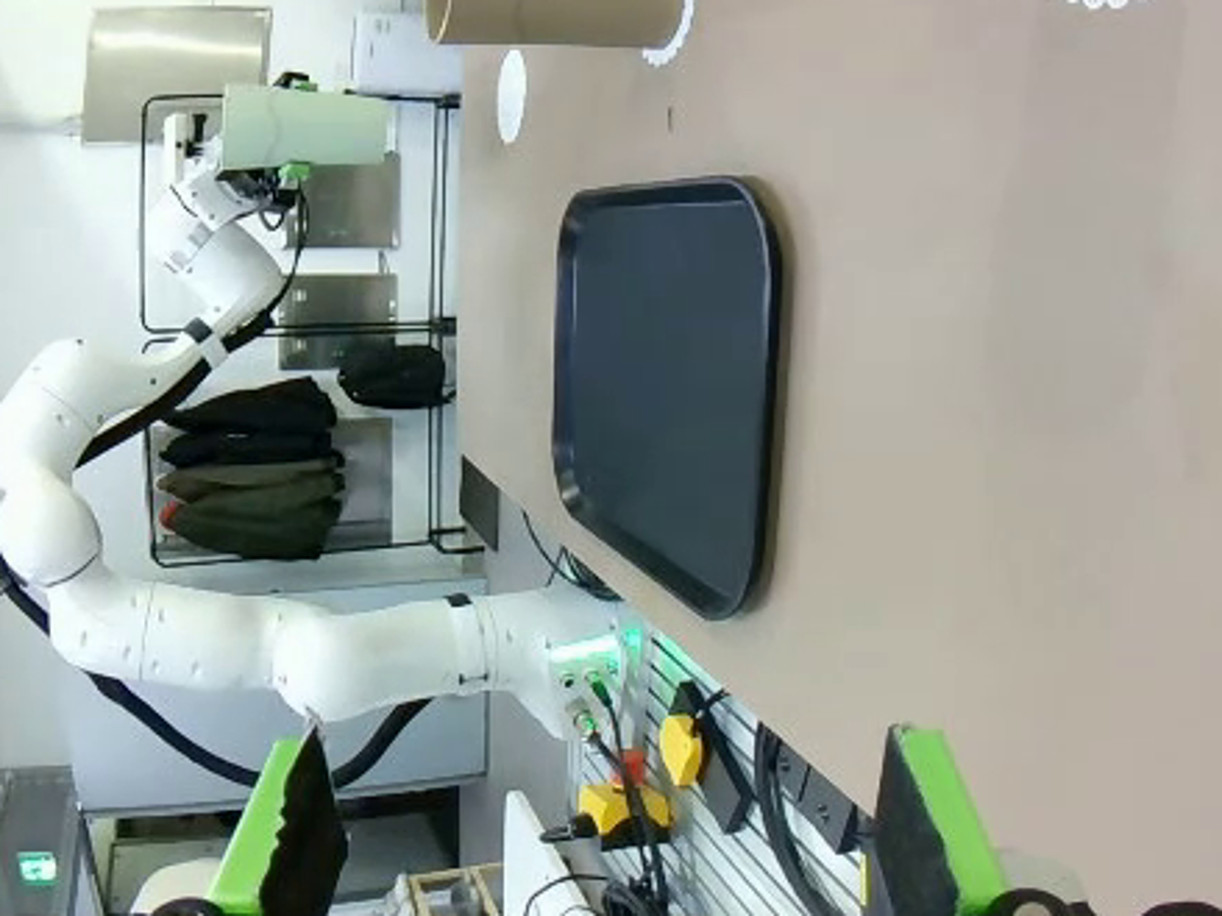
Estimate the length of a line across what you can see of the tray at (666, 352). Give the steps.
Real span ≈ 26.2 cm
Opposite edges: (658, 581), (673, 186)
Span in pixels = √((673 − 658)² + (581 − 186)²) = 395 px
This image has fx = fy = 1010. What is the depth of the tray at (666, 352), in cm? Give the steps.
Depth = focal length × real span / span in pixels = 1010 × 26.2 / 395 = 67.0 cm
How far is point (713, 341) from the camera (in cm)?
60.6
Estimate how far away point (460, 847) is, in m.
5.208
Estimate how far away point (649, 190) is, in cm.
64.8
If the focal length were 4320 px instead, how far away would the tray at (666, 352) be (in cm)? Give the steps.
Depth = focal length × real span / span in pixels = 4320 × 26.2 / 395 = 286.5 cm
